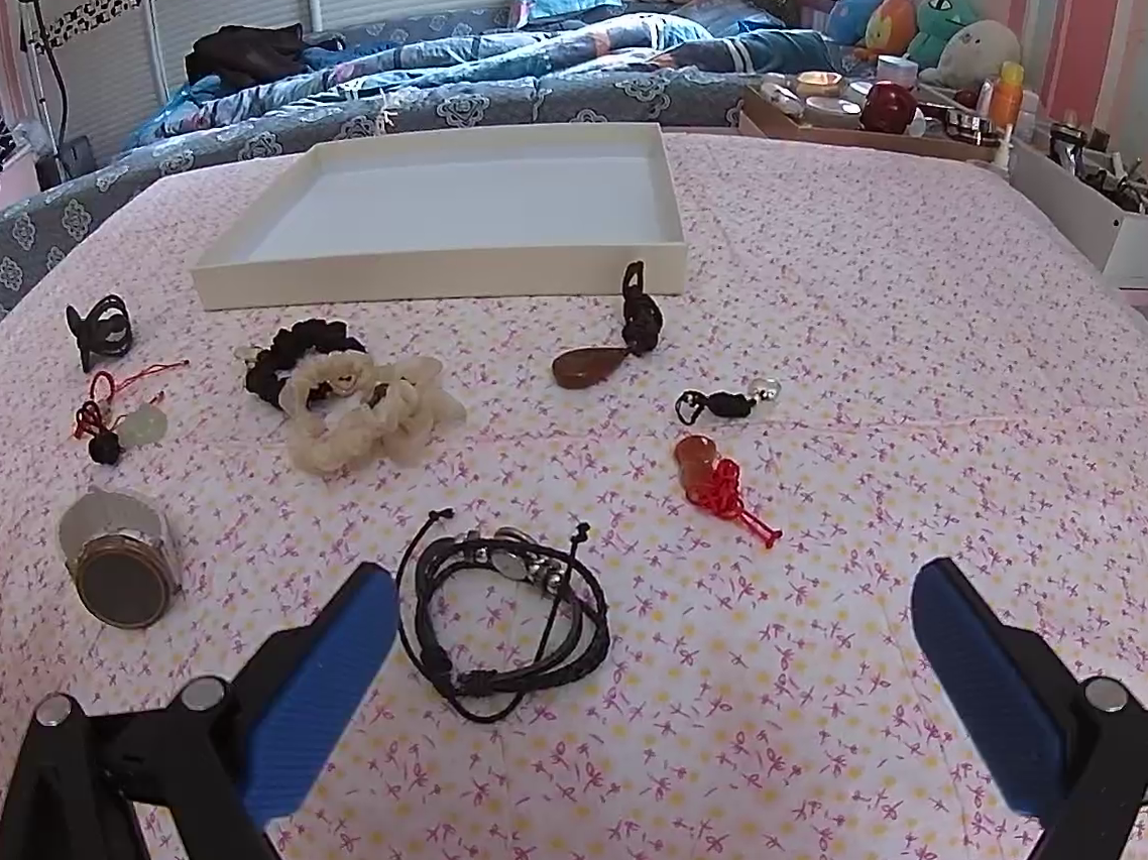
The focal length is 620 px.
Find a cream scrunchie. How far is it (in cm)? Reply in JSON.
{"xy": [411, 403], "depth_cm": 25.7}
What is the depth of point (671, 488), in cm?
25.7
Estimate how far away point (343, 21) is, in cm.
223.3
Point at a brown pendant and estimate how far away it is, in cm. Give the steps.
Location: (585, 367)
Opposite edges: (553, 371), (619, 365)
Apparent size = sqrt((619 - 553)^2 + (371 - 365)^2) = 66 px
Actual size: about 3.3 cm
Distance from the camera = focal length * actual size / apparent size = 620 * 3.3 / 66 = 31.0 cm
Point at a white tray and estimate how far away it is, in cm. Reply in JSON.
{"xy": [524, 208], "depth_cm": 45.5}
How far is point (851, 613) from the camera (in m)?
0.21
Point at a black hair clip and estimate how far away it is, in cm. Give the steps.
Location: (764, 389)
Opposite edges: (675, 411), (779, 393)
Apparent size = sqrt((779 - 675)^2 + (411 - 393)^2) = 106 px
Actual size: about 5.2 cm
Distance from the camera = focal length * actual size / apparent size = 620 * 5.2 / 106 = 30.4 cm
